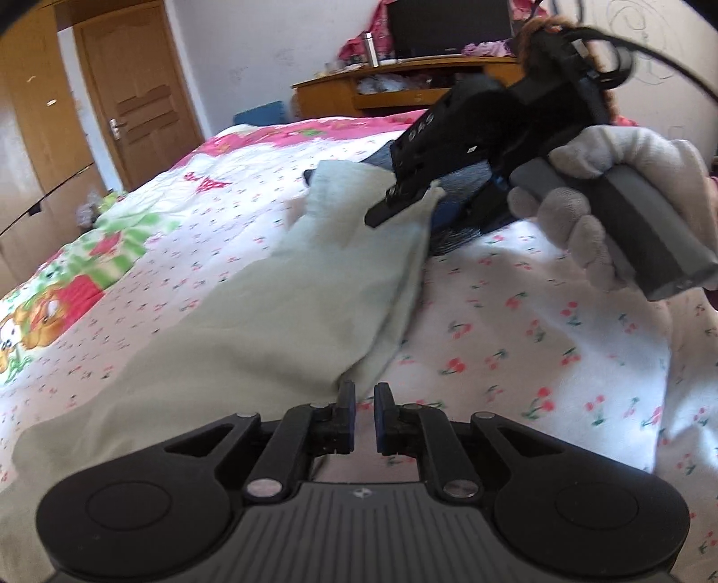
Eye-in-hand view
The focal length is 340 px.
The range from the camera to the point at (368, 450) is 6.1 in.
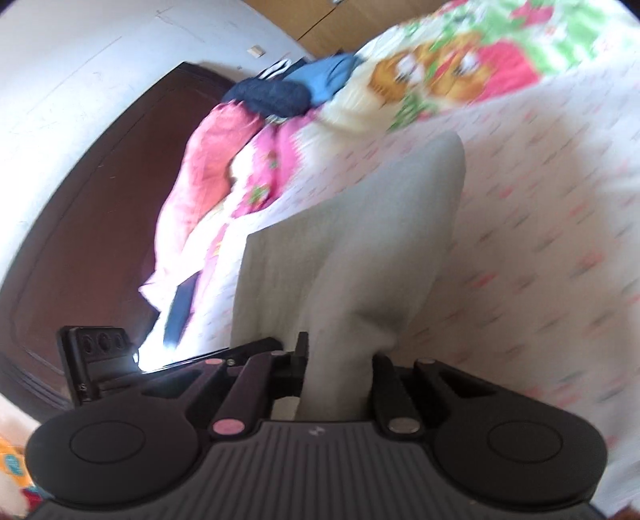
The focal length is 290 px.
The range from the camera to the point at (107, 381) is 7.2 in.
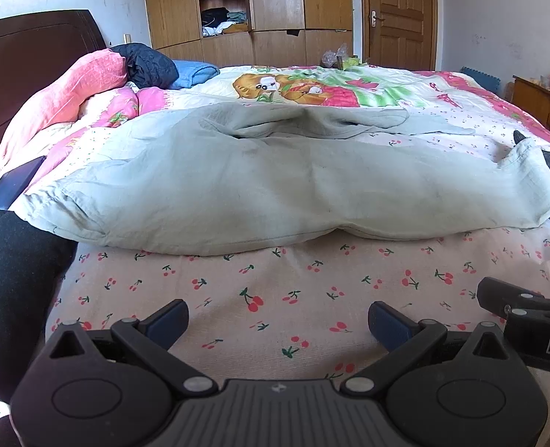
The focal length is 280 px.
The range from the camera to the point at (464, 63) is 76.0 in.
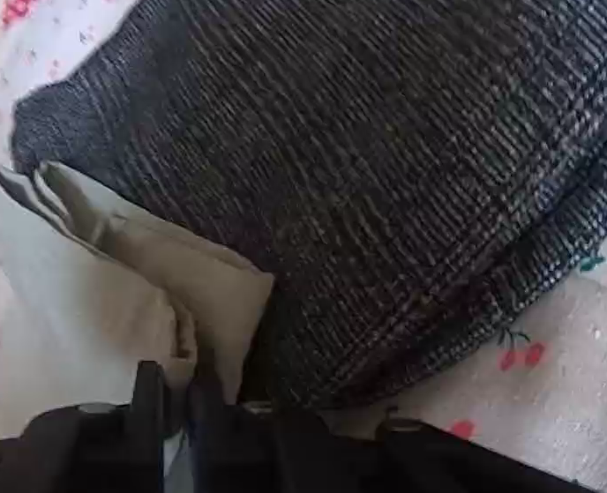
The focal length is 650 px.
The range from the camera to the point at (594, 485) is 4.4 in.
